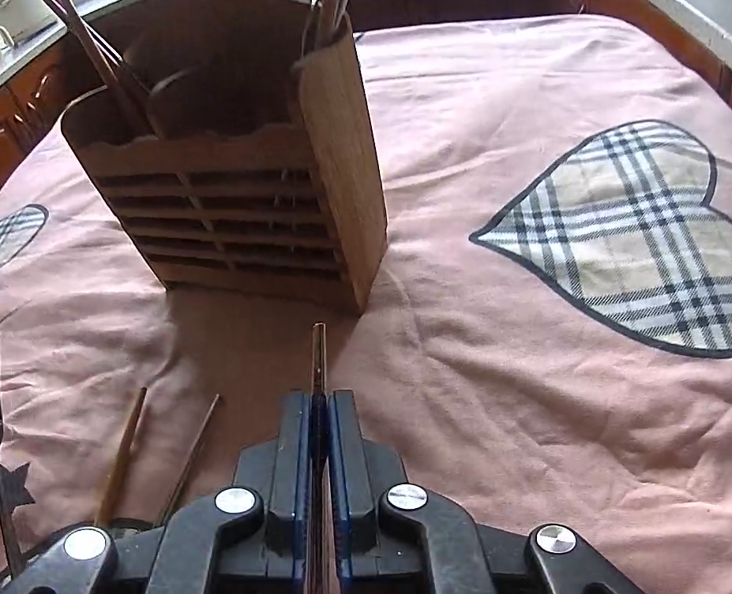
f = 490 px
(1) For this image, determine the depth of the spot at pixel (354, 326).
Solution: roughly 25.9 cm
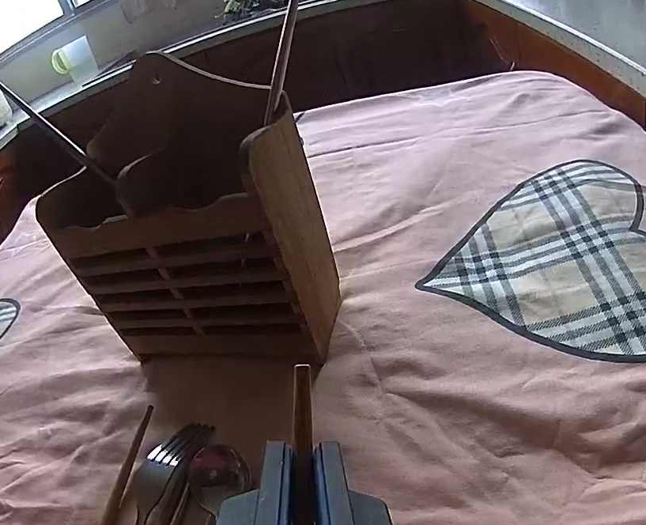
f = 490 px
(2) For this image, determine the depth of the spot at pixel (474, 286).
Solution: roughly 29.6 cm
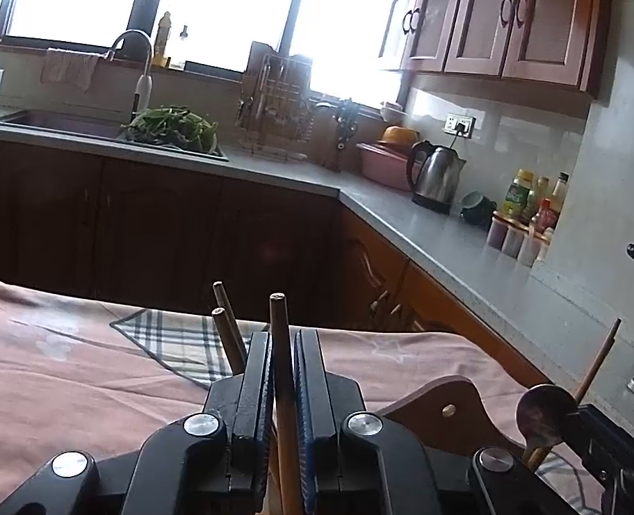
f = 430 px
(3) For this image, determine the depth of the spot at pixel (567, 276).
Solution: roughly 87.1 cm
